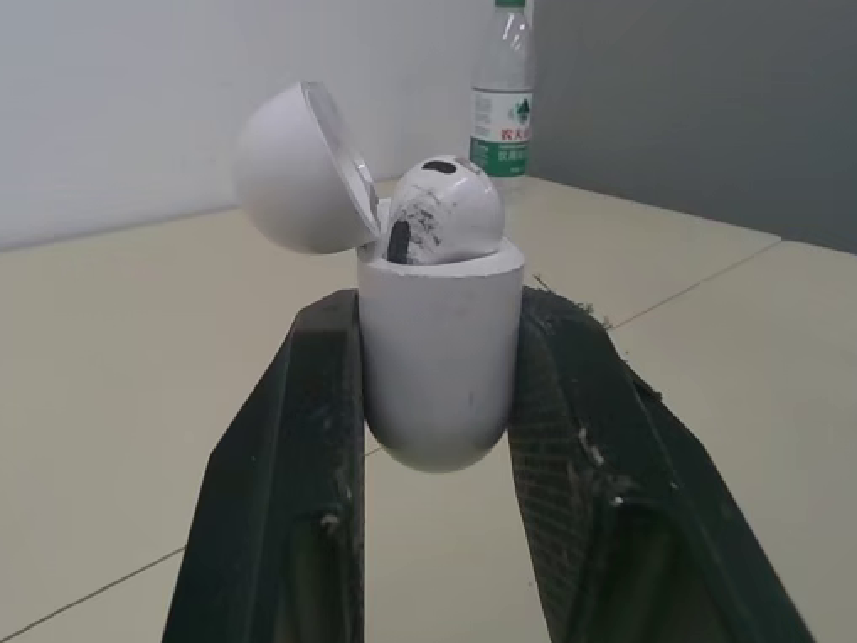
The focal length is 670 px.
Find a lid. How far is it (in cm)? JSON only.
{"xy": [303, 185], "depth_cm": 7.4}
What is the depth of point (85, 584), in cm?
25.0
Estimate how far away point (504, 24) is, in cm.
68.0
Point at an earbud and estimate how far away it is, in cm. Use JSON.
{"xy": [447, 211], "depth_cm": 7.7}
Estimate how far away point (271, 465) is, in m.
0.063
